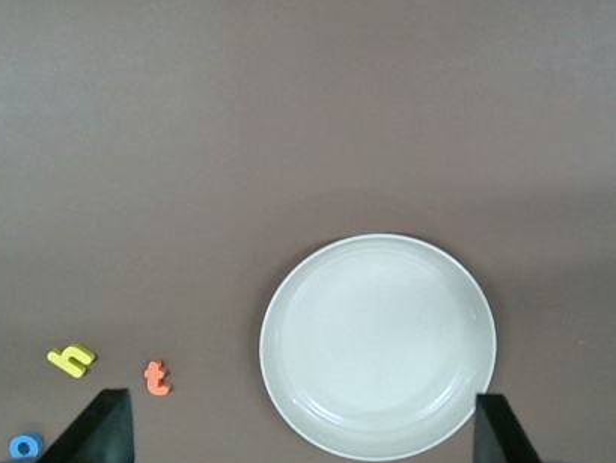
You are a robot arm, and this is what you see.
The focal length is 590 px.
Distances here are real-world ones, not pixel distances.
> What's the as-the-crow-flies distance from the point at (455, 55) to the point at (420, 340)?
roughly 24.4 cm
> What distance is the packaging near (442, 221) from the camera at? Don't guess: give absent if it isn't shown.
absent
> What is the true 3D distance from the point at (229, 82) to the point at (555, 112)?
roughly 27.2 cm
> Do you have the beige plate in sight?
yes
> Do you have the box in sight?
no
